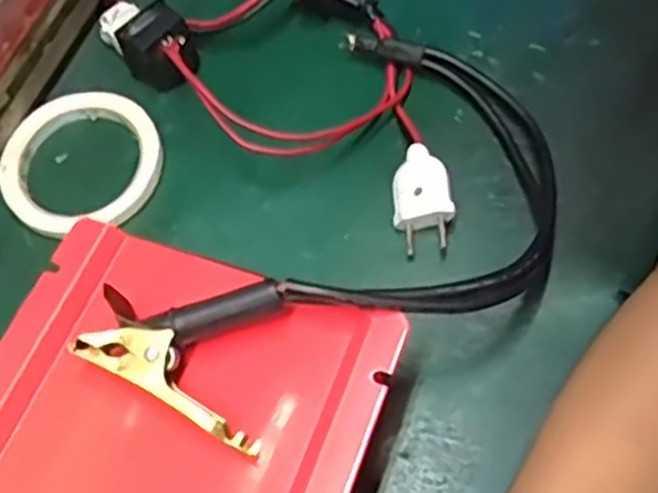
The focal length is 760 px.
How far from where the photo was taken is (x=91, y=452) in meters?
0.313

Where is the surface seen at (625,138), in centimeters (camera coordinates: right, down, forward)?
(16.8, -6.1, 42.4)

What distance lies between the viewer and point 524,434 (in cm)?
36.3

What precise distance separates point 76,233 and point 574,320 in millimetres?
251

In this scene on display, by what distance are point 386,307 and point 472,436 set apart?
0.088 metres

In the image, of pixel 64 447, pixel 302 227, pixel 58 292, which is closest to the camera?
pixel 64 447

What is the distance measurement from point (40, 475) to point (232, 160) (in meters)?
0.214

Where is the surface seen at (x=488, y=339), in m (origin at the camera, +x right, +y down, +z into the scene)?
(0.082, 0.048, 0.389)

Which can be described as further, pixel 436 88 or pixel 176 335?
pixel 436 88

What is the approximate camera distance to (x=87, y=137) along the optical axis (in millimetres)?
473

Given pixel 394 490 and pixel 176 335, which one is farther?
pixel 394 490

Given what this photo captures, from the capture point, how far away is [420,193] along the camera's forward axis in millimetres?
411

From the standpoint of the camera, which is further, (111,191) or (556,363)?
(111,191)

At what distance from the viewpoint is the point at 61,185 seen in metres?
0.461

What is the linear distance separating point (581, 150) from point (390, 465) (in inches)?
8.06

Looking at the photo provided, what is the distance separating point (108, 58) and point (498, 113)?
253 mm

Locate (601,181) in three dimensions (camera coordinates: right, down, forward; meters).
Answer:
(0.149, -0.035, 0.410)

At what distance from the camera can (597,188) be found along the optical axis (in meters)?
0.407

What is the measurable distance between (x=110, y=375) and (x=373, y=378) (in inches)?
4.30

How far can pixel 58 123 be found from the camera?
47.8 cm

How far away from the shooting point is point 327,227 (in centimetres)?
42.8

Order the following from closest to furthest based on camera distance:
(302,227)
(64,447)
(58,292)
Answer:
(64,447) → (58,292) → (302,227)

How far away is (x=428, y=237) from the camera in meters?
0.412
